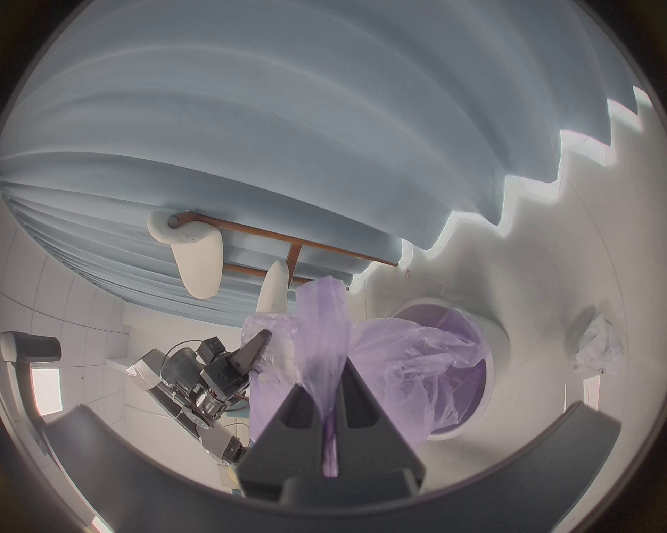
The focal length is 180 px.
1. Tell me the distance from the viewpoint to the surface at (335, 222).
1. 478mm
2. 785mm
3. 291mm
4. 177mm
1
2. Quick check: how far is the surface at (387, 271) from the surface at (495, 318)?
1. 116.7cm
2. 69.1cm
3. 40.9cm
3
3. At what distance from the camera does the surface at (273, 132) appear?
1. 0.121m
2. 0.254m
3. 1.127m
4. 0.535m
2
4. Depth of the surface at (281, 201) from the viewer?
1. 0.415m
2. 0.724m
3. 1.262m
1
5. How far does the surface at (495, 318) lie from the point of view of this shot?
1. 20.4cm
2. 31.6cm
2
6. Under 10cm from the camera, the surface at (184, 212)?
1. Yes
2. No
2
